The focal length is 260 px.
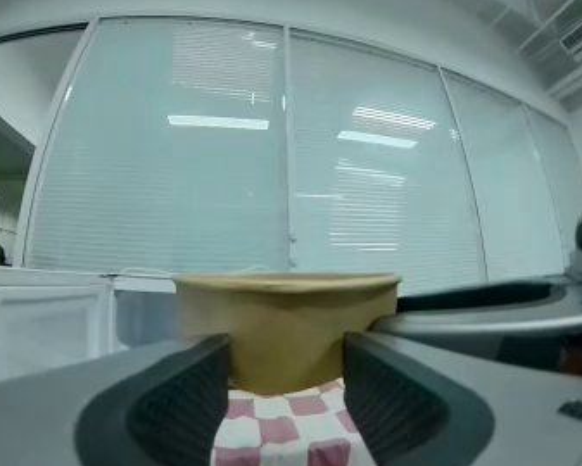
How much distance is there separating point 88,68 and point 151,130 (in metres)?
0.54

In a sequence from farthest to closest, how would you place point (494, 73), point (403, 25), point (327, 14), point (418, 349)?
1. point (494, 73)
2. point (403, 25)
3. point (327, 14)
4. point (418, 349)

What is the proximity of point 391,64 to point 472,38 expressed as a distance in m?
1.33

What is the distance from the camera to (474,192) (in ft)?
4.23

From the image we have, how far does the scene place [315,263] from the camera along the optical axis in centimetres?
100.2

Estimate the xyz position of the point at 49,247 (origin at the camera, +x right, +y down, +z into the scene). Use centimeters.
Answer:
(-91.2, 7.4, 77.4)

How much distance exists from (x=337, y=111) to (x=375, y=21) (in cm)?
96.3

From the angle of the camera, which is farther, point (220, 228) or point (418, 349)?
point (220, 228)

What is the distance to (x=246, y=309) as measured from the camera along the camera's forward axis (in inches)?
4.43

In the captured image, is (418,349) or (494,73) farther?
(494,73)

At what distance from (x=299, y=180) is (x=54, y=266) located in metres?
1.02

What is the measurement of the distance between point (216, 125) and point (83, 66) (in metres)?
0.79

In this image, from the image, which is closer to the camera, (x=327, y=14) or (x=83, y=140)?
(x=83, y=140)

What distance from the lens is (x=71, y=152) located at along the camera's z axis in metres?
0.85

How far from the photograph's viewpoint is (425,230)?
115.6 centimetres

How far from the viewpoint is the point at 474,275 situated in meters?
1.18

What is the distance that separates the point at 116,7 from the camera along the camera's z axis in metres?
1.00

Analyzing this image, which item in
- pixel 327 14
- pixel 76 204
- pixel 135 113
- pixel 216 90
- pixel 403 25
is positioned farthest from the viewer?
pixel 403 25

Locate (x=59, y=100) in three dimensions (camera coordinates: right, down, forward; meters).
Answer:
(-1.058, -0.583, 0.855)

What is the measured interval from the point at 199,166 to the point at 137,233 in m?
0.35

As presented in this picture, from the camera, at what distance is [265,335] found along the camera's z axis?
0.11 meters

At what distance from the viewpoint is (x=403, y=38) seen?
1.44 meters

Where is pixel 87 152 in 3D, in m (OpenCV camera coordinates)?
(-0.833, -0.315, 0.866)
